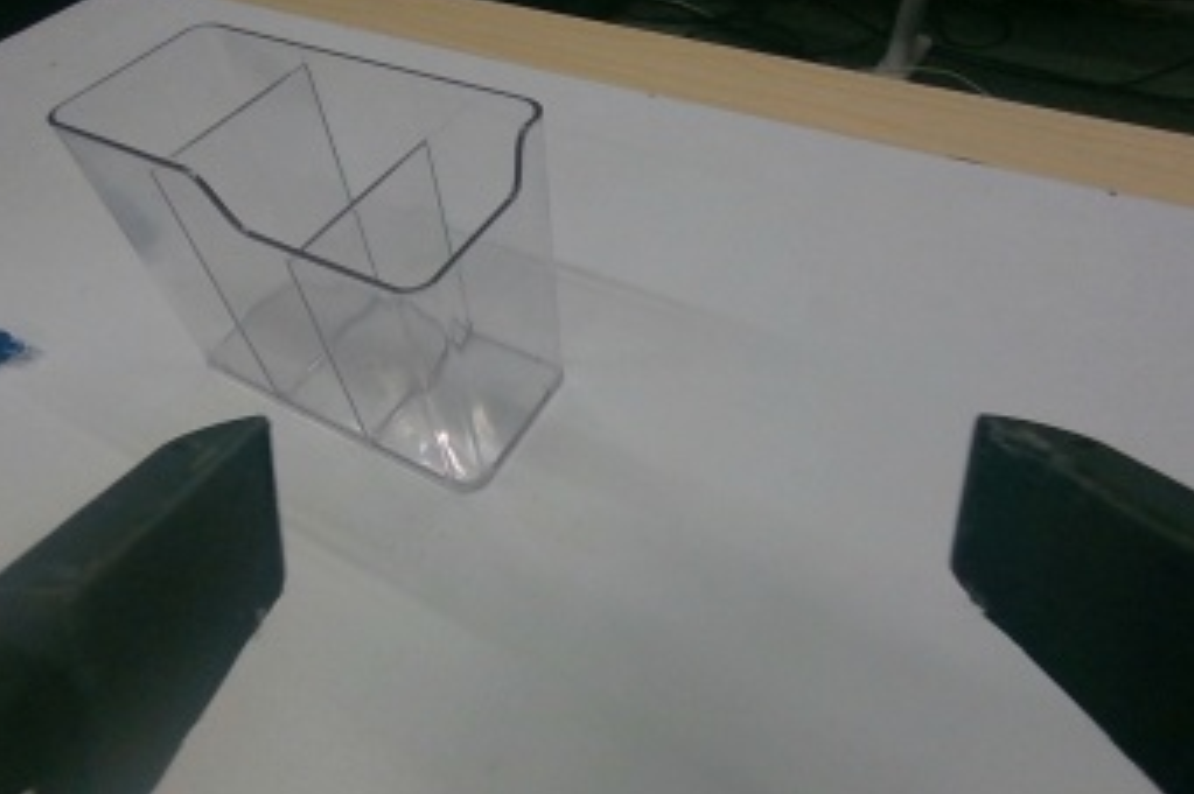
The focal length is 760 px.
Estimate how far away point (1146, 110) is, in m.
1.259
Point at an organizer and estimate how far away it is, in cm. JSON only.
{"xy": [316, 180], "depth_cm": 24.2}
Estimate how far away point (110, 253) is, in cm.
33.0
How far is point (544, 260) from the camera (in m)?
0.216
